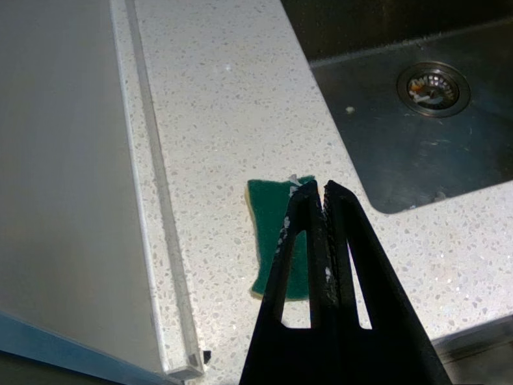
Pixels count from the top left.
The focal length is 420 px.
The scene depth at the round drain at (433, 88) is 684 millimeters.
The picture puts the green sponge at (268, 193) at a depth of 337 millimeters.
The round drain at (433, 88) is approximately 116 millimeters in width.
